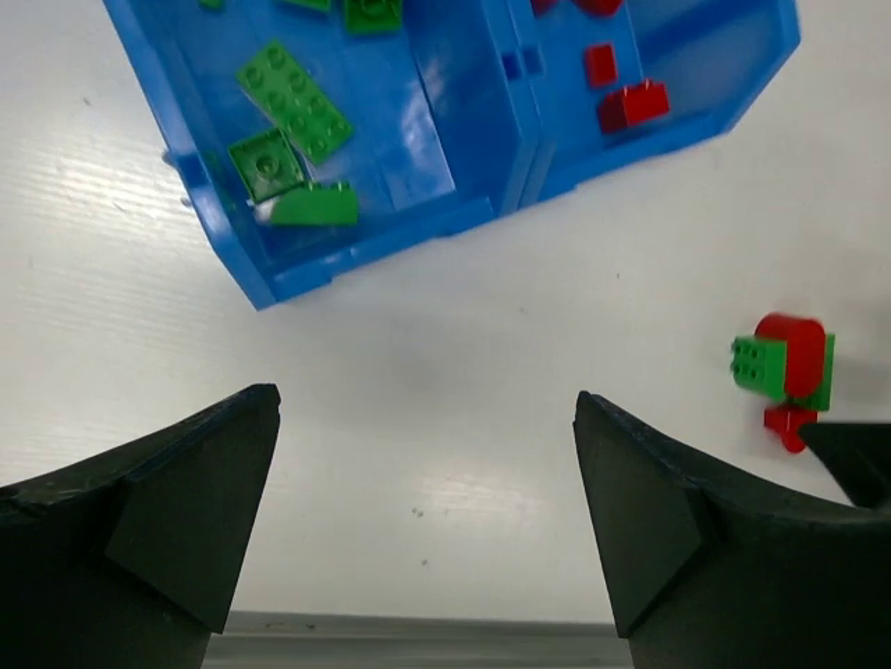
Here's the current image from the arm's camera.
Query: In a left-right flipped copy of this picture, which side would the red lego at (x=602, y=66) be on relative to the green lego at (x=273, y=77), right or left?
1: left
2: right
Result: 1
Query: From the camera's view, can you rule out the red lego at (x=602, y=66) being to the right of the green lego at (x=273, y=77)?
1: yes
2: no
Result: 2
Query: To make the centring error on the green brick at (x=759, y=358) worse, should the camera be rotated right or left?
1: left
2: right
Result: 1
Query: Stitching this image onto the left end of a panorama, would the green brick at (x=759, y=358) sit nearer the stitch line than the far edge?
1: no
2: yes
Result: 2
